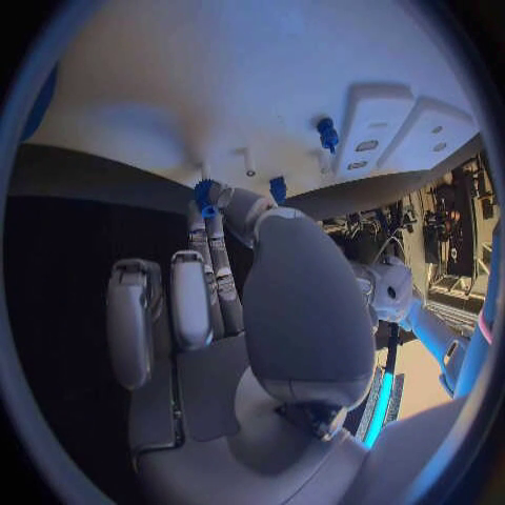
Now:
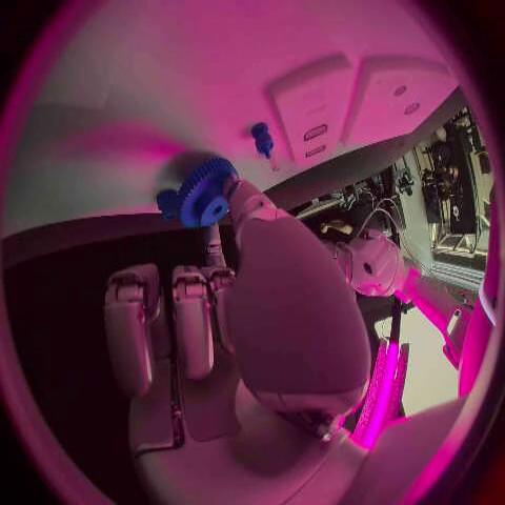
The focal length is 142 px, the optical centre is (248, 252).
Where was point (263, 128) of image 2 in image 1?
[331, 125]
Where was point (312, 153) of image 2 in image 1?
[354, 166]
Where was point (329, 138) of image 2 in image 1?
[373, 156]
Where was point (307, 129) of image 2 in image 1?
[362, 141]
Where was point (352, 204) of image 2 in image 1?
[356, 233]
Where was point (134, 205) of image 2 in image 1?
[166, 163]
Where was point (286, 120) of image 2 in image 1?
[354, 125]
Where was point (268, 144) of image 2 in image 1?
[334, 140]
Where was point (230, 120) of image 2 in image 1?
[311, 103]
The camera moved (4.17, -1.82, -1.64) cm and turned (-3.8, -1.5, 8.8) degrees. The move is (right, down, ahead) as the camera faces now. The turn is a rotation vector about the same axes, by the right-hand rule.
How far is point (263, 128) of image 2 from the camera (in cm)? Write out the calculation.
Same point in image 1: (331, 125)
Lens distortion: too large to triangulate
Depth by eye ≈ 9.1 cm
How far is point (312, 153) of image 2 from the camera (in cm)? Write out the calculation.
Same point in image 1: (354, 166)
Lens distortion: too large to triangulate
Depth by eye ≈ 13.7 cm
